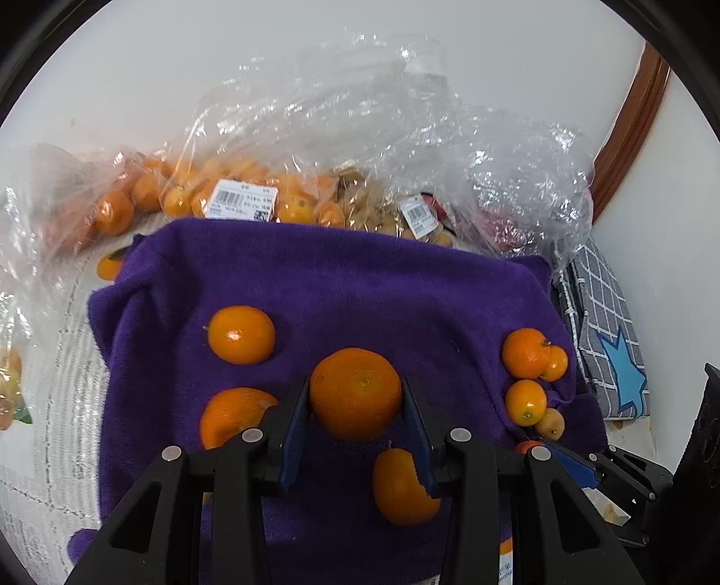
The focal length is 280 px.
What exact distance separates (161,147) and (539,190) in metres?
0.393

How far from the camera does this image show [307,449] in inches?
5.00

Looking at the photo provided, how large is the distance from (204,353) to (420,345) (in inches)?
5.51

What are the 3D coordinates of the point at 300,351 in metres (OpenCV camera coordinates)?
(-0.033, 0.023, 0.160)

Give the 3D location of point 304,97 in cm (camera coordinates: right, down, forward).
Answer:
(-4.7, -20.1, 19.9)

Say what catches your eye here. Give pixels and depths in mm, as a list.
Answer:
- purple towel [338,288]: 198 mm

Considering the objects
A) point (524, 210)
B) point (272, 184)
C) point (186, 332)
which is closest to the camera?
point (186, 332)

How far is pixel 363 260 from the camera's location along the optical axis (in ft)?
0.658

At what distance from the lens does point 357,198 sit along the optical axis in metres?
0.234

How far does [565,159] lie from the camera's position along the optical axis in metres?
0.169

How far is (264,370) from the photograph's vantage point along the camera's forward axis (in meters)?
0.146

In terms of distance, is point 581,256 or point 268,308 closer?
point 268,308

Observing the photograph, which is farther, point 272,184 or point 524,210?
point 524,210

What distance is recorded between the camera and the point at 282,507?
10.5cm

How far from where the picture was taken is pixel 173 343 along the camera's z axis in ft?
0.440

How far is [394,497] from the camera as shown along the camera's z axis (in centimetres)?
10.2

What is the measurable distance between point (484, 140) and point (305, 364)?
0.918 feet

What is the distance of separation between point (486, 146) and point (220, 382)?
0.320 metres
